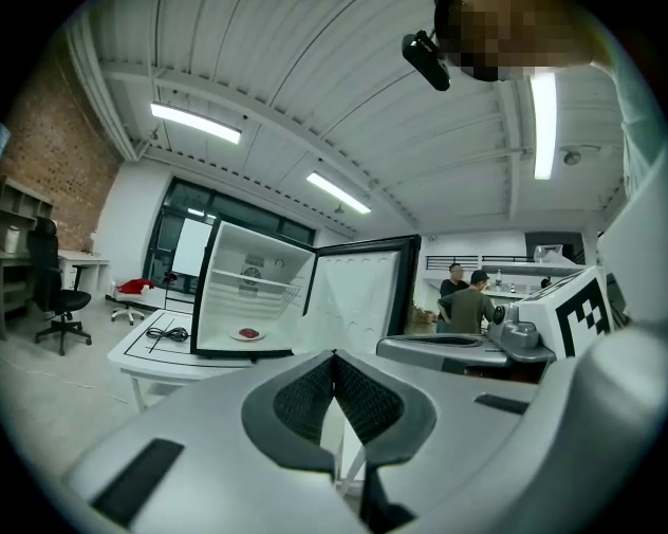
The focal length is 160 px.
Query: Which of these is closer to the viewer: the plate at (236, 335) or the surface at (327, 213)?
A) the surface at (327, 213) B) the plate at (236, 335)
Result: B
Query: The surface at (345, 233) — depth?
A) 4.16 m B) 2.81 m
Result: A
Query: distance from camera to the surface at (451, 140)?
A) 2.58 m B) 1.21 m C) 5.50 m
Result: B
